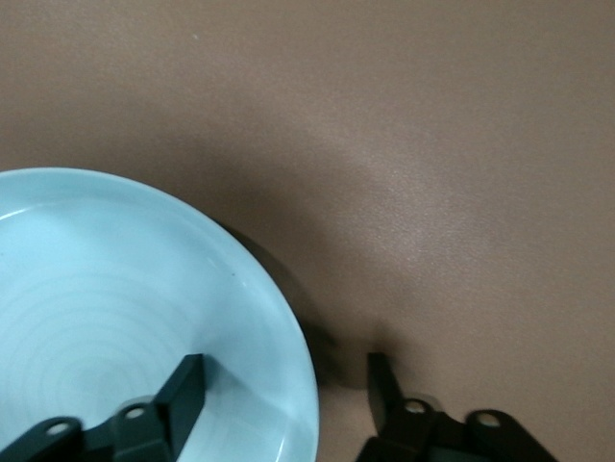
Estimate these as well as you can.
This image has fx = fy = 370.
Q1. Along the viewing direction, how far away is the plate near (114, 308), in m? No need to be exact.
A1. 0.15

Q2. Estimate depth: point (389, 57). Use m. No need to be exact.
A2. 0.14

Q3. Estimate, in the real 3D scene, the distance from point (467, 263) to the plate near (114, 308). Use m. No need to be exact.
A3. 0.14

